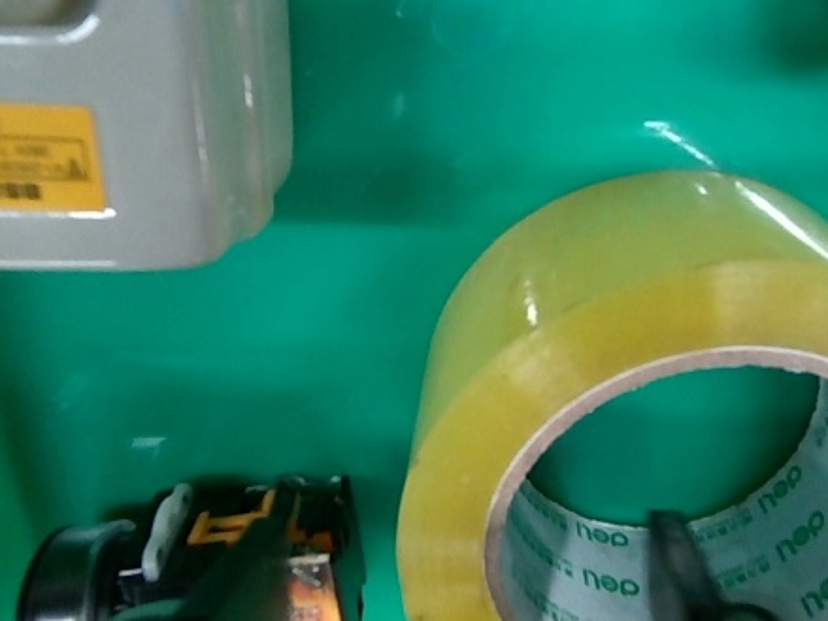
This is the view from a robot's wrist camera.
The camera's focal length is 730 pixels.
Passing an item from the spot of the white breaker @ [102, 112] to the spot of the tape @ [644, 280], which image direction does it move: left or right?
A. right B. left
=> A.
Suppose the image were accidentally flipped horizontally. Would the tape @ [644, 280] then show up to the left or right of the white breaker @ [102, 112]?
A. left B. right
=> A.
